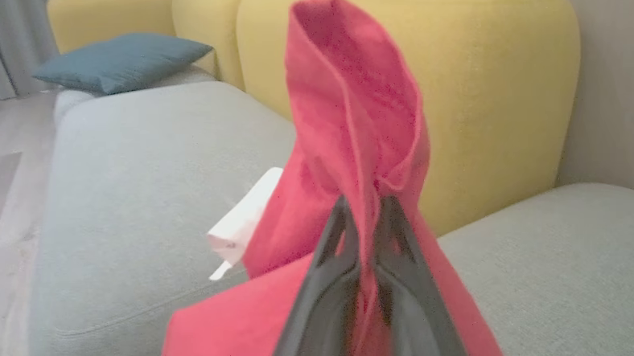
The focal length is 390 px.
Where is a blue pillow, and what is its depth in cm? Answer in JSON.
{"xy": [117, 66], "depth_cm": 133.5}
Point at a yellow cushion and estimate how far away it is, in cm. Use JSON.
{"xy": [484, 31], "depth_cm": 56.6}
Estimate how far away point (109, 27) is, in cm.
223.5
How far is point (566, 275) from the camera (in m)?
0.433
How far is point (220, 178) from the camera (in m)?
0.696
